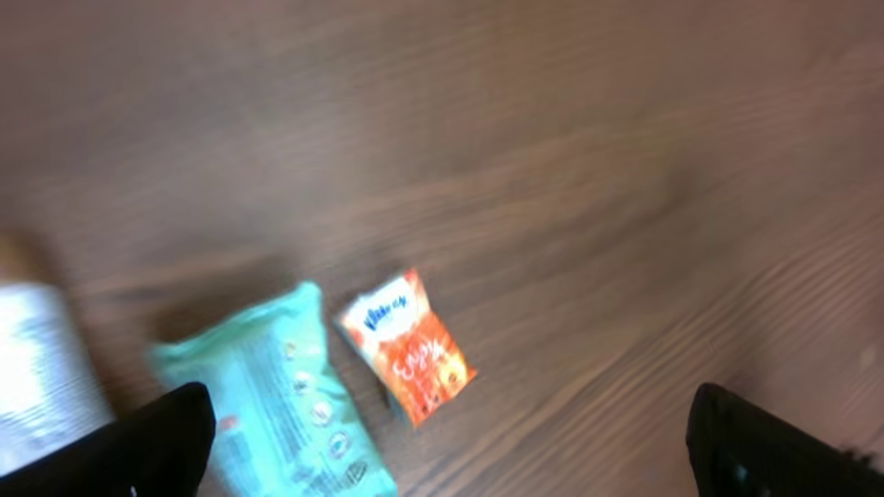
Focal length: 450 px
If a printer prints this photo starting from its bottom edge, which of the teal packet seen at (x=293, y=447) or the orange packet seen at (x=391, y=325) gets printed first? Return JSON. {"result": "the teal packet"}
If you cut the photo in half but wanted to keep the teal packet seen at (x=293, y=447), which half would you throw away, right or left? Return JSON. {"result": "right"}
